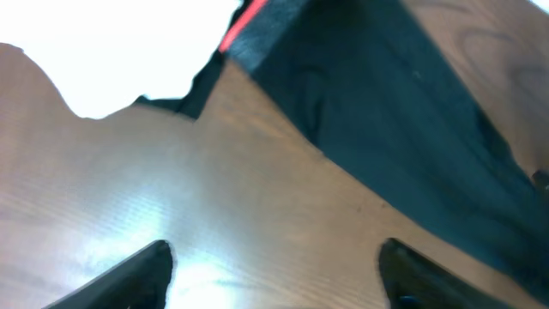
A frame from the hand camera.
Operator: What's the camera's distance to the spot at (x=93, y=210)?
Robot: 0.314 m
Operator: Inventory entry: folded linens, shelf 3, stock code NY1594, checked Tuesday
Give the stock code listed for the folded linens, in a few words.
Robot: Stock code NY1594
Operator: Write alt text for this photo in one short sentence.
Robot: A white cloth and a dark cloth lie on a brown surface, with two black gripper tips at the bottom edge.
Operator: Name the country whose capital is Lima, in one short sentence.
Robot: Lima is the capital of Peru.
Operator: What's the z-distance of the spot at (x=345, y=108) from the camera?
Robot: 0.365 m
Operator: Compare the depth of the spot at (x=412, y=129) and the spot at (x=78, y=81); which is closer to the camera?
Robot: the spot at (x=78, y=81)
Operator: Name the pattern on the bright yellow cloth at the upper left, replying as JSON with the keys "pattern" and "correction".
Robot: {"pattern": null, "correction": "The cloth at the upper left is white, not yellow, and no pattern is visible on it."}
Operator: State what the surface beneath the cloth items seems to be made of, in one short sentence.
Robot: It seems to be made of wood, or something with a wood-grain finish.
